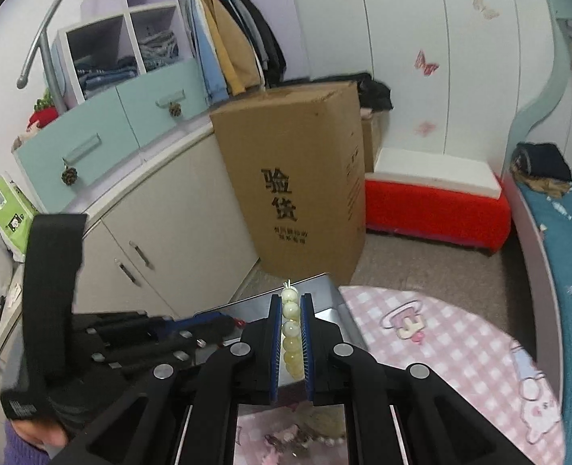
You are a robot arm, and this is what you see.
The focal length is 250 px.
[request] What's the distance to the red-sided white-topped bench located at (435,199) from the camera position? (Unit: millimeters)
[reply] about 974 mm
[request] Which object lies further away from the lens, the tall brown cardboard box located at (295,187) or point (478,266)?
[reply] point (478,266)
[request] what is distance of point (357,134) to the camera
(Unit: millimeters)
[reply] about 835 mm
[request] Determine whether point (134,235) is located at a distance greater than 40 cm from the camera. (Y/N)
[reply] Y
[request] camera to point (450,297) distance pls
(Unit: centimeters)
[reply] about 93.4 cm
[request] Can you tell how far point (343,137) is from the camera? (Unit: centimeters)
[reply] about 71.3 cm
